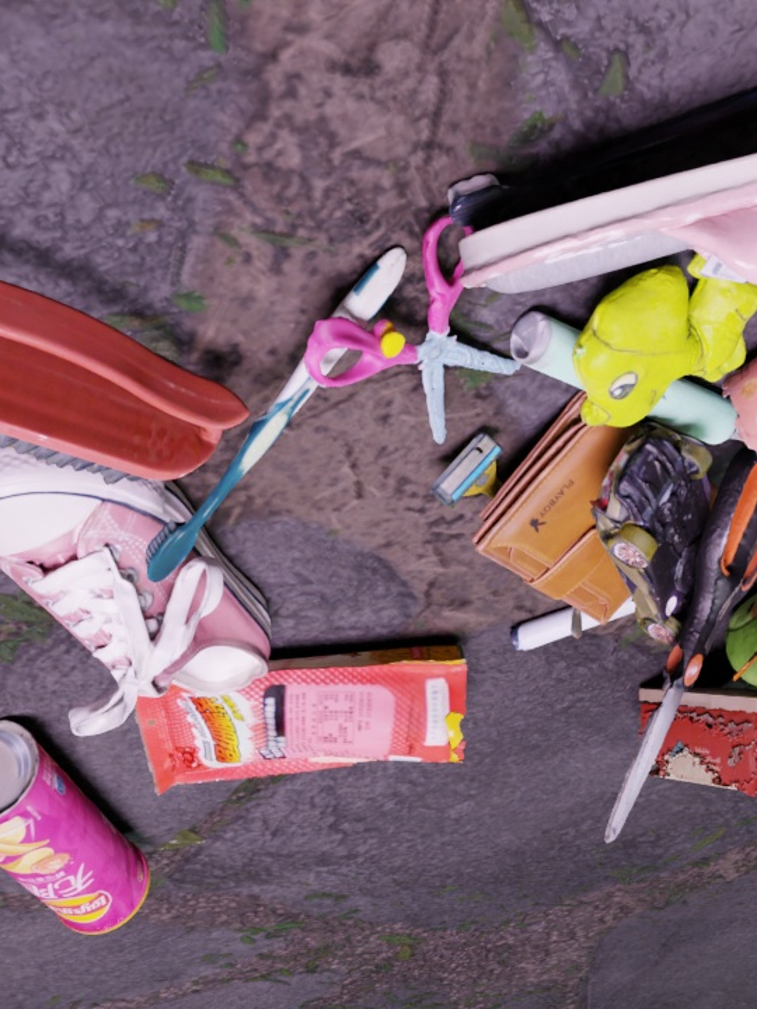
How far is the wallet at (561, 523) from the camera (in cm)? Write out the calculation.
Edges: (637, 429), (534, 590)
Actual size parallel to the image plane ≈ 10.6 cm
Size in pixels = √((637 − 534)² + (590 − 429)²) = 191 px
Focal length ≈ 1290 px
Depth = focal length × actual size ÷ size in pixels = 1290 × 10.6 ÷ 191 = 71.6 cm
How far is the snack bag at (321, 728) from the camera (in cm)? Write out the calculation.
Edges: (141, 735), (466, 701)
Actual size parallel to the image plane ≈ 20.9 cm
Size in pixels = √((466 − 141)² + (735 − 701)²) = 327 px
Depth = focal length × actual size ÷ size in pixels = 1290 × 20.9 ÷ 327 = 82.4 cm
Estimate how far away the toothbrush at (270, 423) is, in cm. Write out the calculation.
Edges: (403, 250), (148, 578)
Actual size parallel to the image plane ≈ 18.6 cm
Size in pixels = √((403 − 148)² + (578 − 250)²) = 415 px
Depth = focal length × actual size ÷ size in pixels = 1290 × 18.6 ÷ 415 = 57.8 cm
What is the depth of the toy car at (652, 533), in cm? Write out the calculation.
Edges: (690, 438), (644, 631)
Actual size parallel to the image plane ≈ 10.6 cm
Size in pixels = √((690 − 644)² + (631 − 438)²) = 198 px
Depth = focal length × actual size ÷ size in pixels = 1290 × 10.6 ÷ 198 = 69.1 cm
